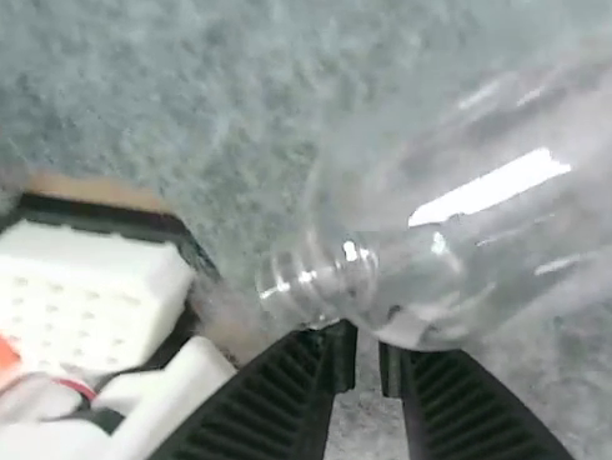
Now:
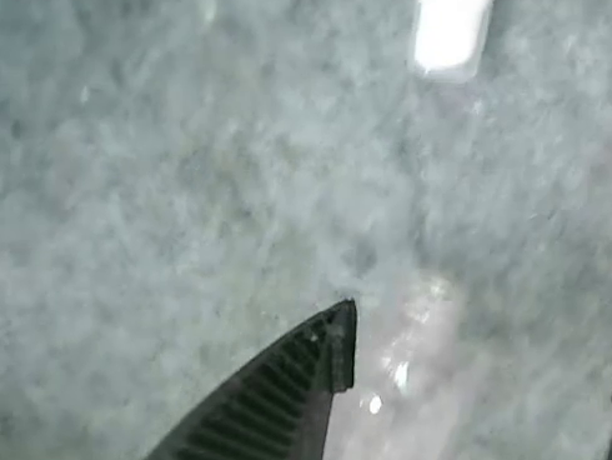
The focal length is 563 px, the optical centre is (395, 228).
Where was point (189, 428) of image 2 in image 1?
on the gripper
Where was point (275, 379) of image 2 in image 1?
on the gripper
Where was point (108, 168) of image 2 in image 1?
out of view
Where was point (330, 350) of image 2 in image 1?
on the gripper
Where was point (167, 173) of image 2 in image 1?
out of view
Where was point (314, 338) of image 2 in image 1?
on the gripper
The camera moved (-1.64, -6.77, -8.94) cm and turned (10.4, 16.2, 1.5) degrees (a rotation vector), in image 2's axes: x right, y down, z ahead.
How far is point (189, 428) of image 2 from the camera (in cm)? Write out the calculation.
In image 1: it moves with the camera, so can't triangulate
Depth by eye ≈ 9.0 cm
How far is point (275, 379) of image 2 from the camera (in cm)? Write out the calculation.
In image 1: it moves with the camera, so can't triangulate
Depth by eye ≈ 10.5 cm
